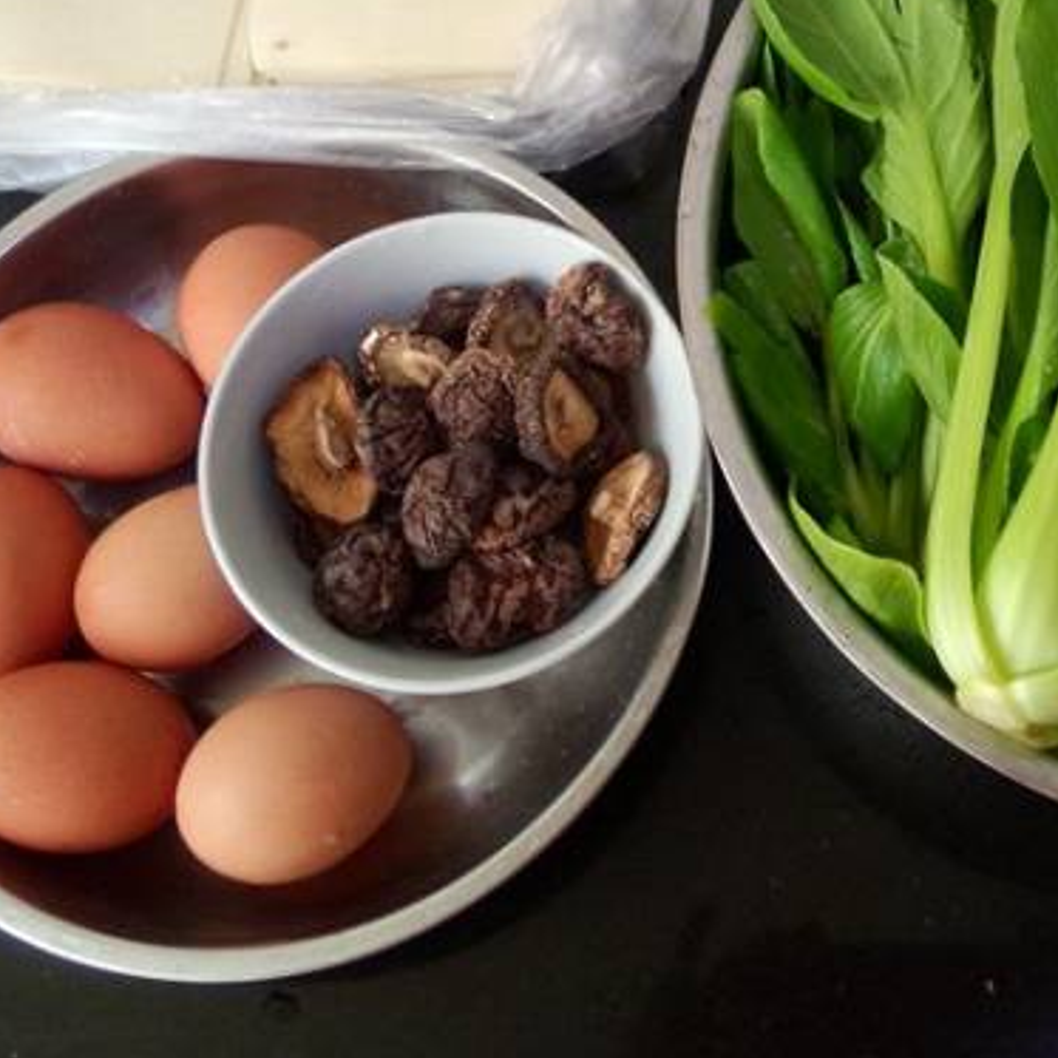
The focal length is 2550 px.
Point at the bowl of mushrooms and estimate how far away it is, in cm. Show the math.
Location: (449, 452)
Opposite edges: (234, 582), (670, 321)
Apparent size = sqrt((670 - 234)^2 + (582 - 321)^2) = 508 px
True size: about 11.5 cm
Depth = focal length * true size / apparent size = 2550 * 11.5 / 508 = 57.7 cm
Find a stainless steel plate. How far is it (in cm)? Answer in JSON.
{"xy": [157, 880], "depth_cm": 55.9}
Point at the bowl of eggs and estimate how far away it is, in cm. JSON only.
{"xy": [131, 625], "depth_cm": 56.8}
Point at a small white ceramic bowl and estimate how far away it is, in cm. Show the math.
Location: (333, 333)
Opposite edges: (225, 571), (639, 276)
Apparent size = sqrt((639 - 225)^2 + (571 - 276)^2) = 508 px
True size: about 11.6 cm
Depth = focal length * true size / apparent size = 2550 * 11.6 / 508 = 58.2 cm
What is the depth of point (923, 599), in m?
0.51
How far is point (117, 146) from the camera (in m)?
0.63
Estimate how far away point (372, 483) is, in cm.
57.7
